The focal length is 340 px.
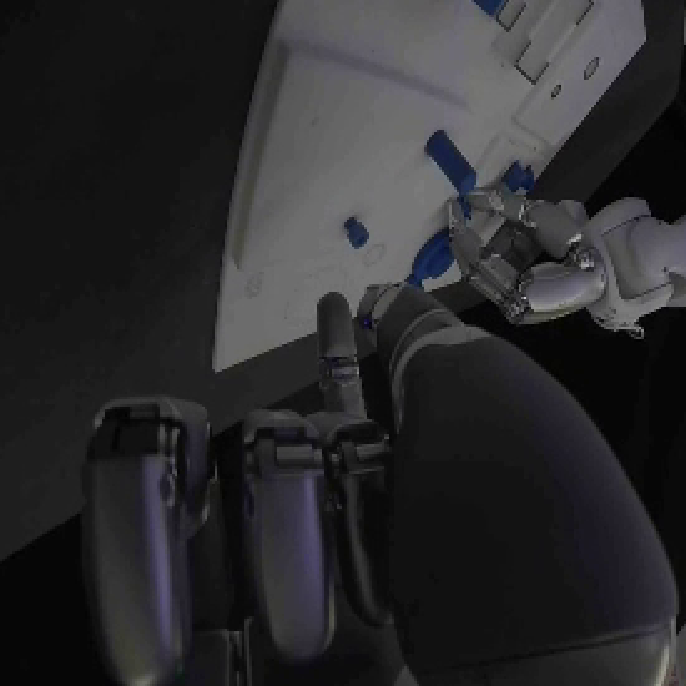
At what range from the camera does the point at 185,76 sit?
115 millimetres

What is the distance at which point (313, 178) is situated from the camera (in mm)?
172

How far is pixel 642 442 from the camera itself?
574 mm

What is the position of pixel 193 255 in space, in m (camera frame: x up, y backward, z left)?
(0.041, -0.187, 0.087)

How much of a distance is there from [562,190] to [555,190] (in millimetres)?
40

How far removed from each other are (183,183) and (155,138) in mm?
26

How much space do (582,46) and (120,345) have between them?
383 mm

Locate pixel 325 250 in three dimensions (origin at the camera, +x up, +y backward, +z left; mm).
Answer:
(49, -225, 12)

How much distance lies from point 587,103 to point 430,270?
244mm

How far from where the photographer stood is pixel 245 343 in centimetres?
27.2

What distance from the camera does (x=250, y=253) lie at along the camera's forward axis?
18.3 centimetres

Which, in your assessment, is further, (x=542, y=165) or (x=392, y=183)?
(x=542, y=165)

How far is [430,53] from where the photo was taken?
160 mm

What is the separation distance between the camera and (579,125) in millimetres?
322

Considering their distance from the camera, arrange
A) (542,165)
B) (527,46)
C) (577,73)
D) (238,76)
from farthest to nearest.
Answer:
1. (542,165)
2. (577,73)
3. (527,46)
4. (238,76)

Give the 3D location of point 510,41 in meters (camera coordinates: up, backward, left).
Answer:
(0.153, -0.159, -0.093)

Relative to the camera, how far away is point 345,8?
4.74 inches

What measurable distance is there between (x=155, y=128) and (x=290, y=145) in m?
0.060

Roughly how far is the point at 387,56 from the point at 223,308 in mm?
159

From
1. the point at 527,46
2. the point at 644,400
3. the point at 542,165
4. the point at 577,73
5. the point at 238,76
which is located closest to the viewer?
the point at 238,76

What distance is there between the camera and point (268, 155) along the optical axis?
146 mm

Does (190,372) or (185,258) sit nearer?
(185,258)

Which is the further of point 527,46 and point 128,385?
point 128,385
